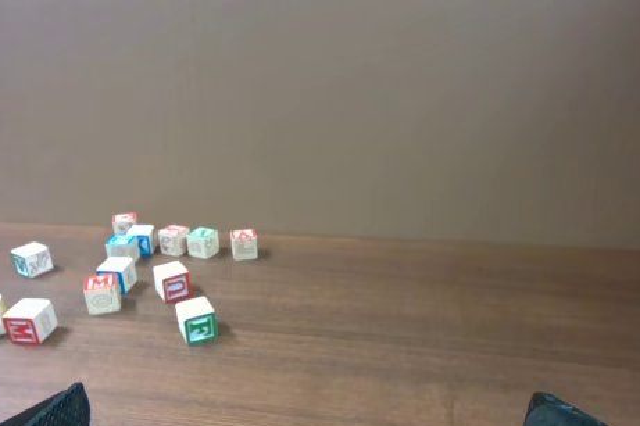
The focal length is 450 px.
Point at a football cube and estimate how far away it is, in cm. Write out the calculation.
Location: (31, 257)
Endpoints: (14, 265), (48, 254)
Apparent span = √((48 − 14)² + (265 − 254)²) = 36 px
True span ≈ 4.0 cm
Depth = focal length × true span / apparent span = 450 × 4.0 / 36 = 50.0 cm
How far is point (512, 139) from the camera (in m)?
0.553
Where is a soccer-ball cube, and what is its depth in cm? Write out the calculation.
Location: (118, 265)
Endpoints: (107, 259), (134, 283)
Apparent span = √((134 − 107)² + (283 − 259)²) = 36 px
True span ≈ 3.9 cm
Depth = focal length × true span / apparent span = 450 × 3.9 / 36 = 48.8 cm
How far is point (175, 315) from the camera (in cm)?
45.9
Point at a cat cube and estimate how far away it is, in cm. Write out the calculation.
Location: (31, 321)
Endpoints: (30, 299), (30, 343)
Apparent span = 343 − 299 = 44 px
True span ≈ 4.1 cm
Depth = focal length × true span / apparent span = 450 × 4.1 / 44 = 41.9 cm
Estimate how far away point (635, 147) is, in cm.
54.0
